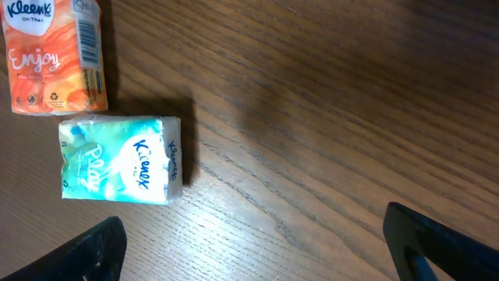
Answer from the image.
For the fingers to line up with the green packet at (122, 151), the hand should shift 7 centimeters left.
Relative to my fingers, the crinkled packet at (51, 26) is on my left.
